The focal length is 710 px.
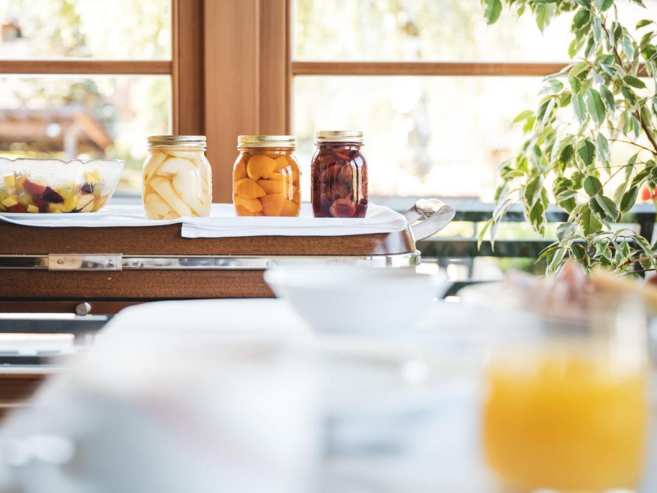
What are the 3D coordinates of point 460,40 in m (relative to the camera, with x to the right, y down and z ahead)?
(0.33, -0.51, 1.79)

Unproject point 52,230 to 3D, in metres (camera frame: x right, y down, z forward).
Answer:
(-0.42, -0.02, 1.08)

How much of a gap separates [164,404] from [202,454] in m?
0.05

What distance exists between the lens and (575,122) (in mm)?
1717

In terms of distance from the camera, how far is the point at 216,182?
1.68m

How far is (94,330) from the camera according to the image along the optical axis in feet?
3.68

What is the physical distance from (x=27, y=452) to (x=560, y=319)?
0.81ft

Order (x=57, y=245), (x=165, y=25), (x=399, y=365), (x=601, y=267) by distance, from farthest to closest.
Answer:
(x=165, y=25)
(x=601, y=267)
(x=57, y=245)
(x=399, y=365)

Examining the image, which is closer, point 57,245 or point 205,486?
point 205,486

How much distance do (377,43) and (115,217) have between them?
3.01 feet

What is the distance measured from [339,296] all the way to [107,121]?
4.82 feet

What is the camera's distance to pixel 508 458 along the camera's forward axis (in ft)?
1.07

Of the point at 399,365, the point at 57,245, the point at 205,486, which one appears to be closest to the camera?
the point at 205,486

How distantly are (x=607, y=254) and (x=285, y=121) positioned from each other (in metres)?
0.80

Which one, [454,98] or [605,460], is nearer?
[605,460]

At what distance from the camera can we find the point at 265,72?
5.65ft

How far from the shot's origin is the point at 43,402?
1.27ft

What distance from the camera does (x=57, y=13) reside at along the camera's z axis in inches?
68.8

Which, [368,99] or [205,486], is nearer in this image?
[205,486]

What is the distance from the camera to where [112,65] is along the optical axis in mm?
1738

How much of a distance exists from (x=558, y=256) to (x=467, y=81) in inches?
24.2

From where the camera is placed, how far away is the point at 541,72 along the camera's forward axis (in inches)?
70.0

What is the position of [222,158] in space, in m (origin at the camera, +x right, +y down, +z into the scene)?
(-0.25, -0.21, 1.68)
